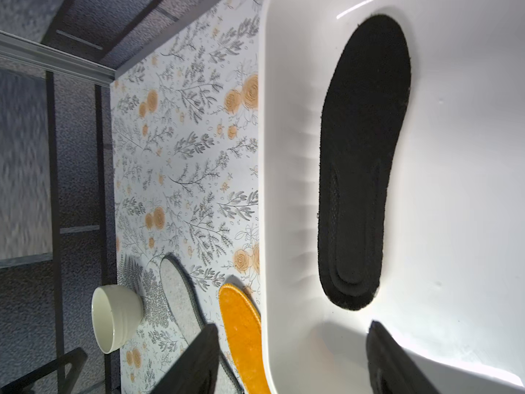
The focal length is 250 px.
**If a photographer sorted just the black insole at pixel (366, 101) and the orange insole at pixel (239, 314) into near and far layers, would the orange insole at pixel (239, 314) go in the foreground or the background?**
the background

**In which direction, leftward or rightward from the camera, would a sideways sweep of the black insole at pixel (366, 101) bring it into contact with the orange insole at pixel (239, 314)?**
leftward

**Suppose the orange insole at pixel (239, 314) and the black insole at pixel (366, 101) were aligned directly in front of the lens, one behind the other. Which would hide the other, the orange insole at pixel (239, 314) or the black insole at pixel (366, 101)?**
the black insole

**Which side of the orange insole at pixel (239, 314) is the inner side, facing the black insole at pixel (366, 101), in the image, left or right?**
right

**If y grows downward from the top of the photo, does the black insole at pixel (366, 101) have a bigger y than the orange insole at pixel (239, 314)?**
no

